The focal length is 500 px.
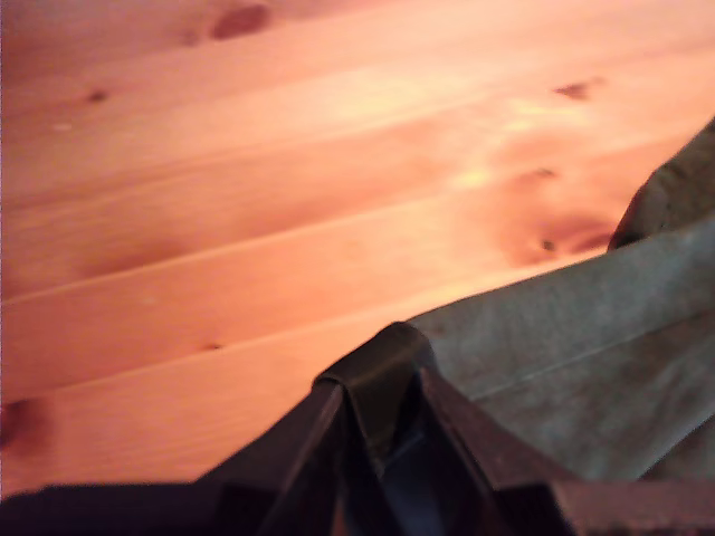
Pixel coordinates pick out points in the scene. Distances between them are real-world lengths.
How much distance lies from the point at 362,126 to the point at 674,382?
18.3cm

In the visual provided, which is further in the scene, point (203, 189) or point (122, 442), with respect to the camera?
point (203, 189)

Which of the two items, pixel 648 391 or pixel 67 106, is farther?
pixel 67 106

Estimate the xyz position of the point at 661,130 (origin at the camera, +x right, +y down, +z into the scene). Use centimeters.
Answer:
(14.4, -7.3, 25.1)

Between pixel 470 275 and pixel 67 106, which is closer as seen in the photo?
pixel 470 275

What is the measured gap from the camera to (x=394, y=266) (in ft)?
0.732

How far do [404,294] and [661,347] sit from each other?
0.100m

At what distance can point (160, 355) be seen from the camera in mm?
210

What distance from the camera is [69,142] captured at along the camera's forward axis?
0.898ft

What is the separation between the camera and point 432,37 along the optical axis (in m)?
0.296

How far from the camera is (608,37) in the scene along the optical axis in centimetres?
28.6

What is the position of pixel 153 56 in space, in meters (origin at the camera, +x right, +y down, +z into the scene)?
(-0.129, -0.133, 0.304)

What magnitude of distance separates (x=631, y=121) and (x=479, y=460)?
0.760 ft

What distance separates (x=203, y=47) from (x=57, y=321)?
18.2 centimetres

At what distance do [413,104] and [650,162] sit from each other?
0.120 m

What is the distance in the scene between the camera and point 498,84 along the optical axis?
274 mm

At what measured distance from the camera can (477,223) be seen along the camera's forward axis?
23.1cm

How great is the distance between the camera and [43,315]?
0.732ft

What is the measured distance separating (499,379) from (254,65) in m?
0.227

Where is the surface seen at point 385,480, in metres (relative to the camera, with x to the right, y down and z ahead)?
(0.004, 0.048, 0.121)

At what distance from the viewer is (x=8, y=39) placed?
32.2 cm
